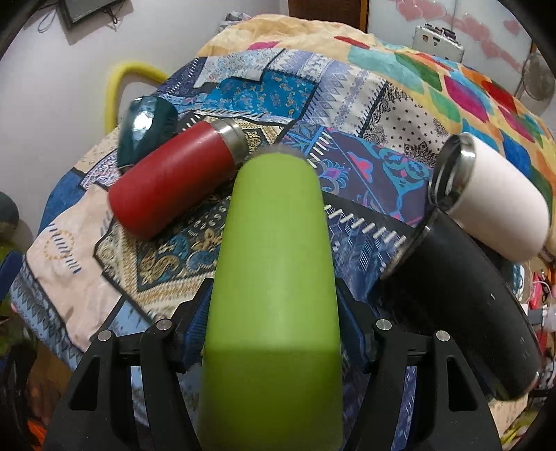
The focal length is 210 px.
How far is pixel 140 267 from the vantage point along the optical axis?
0.165 meters

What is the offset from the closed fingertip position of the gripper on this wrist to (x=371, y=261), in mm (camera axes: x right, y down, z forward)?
(74, -13, 21)

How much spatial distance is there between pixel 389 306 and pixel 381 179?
4.72 inches

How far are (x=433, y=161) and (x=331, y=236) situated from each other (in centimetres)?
33.4

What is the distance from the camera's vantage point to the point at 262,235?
0.324 ft

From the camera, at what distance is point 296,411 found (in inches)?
2.12

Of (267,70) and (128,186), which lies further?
(267,70)

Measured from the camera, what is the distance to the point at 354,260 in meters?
0.152

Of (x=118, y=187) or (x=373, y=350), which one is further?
(x=118, y=187)

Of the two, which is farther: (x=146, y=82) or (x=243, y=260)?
(x=146, y=82)

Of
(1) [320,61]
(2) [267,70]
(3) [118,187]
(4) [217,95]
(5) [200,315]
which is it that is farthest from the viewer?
(4) [217,95]

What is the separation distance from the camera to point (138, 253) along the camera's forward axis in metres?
0.173

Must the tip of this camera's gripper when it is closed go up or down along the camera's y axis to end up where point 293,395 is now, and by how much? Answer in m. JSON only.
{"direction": "down", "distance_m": 0.021}

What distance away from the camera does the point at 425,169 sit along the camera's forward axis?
0.188 meters

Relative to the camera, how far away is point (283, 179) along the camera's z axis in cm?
12.0

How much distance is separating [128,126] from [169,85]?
1.594 feet

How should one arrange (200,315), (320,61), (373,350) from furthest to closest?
(320,61)
(200,315)
(373,350)

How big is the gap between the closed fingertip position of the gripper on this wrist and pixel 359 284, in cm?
6.3

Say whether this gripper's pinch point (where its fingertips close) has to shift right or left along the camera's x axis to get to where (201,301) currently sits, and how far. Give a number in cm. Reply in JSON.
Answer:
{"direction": "left", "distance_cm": 3.4}

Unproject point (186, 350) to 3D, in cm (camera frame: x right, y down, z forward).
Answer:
(-3.1, 4.4, 6.5)

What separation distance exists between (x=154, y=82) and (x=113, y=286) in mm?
1357

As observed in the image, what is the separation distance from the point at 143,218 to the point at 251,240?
0.100 meters

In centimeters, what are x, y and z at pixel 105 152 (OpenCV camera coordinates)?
(-40.8, -19.1, 38.4)

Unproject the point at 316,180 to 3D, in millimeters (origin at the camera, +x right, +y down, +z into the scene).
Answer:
(29, -32, 137)

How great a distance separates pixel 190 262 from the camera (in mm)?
163

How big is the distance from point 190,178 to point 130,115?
5.45 inches

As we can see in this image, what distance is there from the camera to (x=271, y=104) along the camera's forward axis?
1.220 ft
